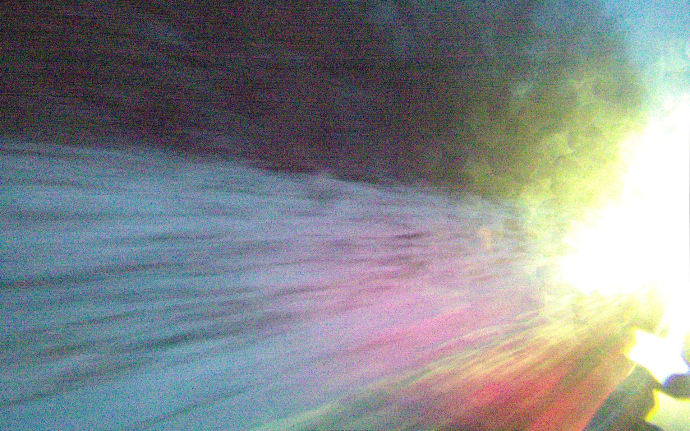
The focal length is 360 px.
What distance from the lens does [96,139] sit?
4.80 meters

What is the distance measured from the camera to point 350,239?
5.67 m

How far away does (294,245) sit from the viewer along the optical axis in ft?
16.1

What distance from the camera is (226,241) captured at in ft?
14.3

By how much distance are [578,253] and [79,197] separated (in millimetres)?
12365

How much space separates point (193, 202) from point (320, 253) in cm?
181

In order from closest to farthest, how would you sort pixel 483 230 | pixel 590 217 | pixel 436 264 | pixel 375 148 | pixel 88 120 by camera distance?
pixel 88 120 → pixel 436 264 → pixel 483 230 → pixel 375 148 → pixel 590 217

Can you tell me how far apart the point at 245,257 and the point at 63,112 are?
10.6 feet

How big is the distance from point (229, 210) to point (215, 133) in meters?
2.26

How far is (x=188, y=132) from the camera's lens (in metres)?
5.91

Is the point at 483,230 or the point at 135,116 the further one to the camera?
the point at 483,230

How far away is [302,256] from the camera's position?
190 inches

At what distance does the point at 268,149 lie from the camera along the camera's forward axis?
688cm

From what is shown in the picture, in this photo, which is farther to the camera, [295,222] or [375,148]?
[375,148]

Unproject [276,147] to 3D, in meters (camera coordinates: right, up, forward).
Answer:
(-1.27, 1.23, 7.06)

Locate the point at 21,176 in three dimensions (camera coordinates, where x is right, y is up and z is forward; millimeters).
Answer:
(-3444, 366, 3845)

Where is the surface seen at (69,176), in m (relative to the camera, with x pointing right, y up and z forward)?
(-3.14, 0.39, 4.14)

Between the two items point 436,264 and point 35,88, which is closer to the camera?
point 35,88

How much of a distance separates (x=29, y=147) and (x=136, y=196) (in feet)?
4.30

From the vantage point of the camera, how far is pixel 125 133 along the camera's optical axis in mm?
5222

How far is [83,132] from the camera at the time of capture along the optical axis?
4.82 meters

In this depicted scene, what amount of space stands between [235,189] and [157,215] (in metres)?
1.34

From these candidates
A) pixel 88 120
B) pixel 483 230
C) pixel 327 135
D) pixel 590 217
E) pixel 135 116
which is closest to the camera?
pixel 88 120
